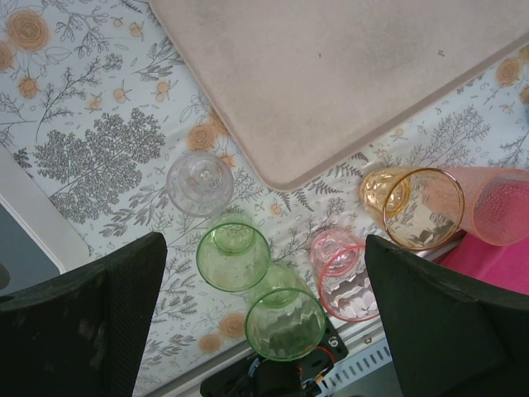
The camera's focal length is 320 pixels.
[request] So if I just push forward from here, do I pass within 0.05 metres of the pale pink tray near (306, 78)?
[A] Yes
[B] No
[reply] B
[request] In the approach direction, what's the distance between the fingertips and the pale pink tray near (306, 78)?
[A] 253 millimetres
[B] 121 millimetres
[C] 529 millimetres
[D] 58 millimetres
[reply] A
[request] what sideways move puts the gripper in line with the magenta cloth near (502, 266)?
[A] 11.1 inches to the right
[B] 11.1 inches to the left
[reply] A
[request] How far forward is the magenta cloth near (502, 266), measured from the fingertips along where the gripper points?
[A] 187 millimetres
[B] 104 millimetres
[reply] B
